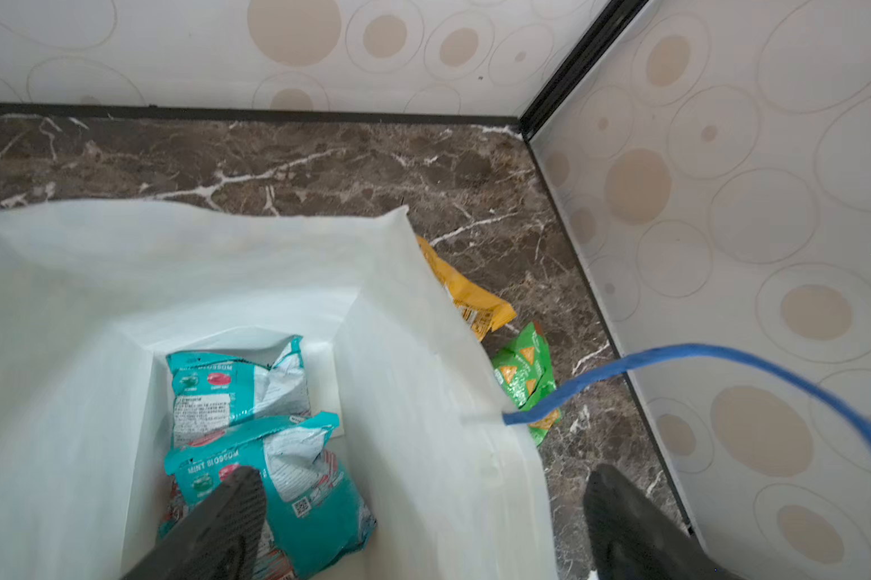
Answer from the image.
### From the camera's view, is the claim 'the teal packet at pixel column 320, row 520 is not left of the green packet at pixel column 523, row 367' mistaken?
yes

### Would a sideways shift to the camera's right take the gripper toward or away from the green packet at pixel column 523, row 367?
toward

### With pixel rows counted downward from the top edge, which has the larger row number, the green packet at pixel column 523, row 367 or the teal packet at pixel column 320, row 520?
the teal packet

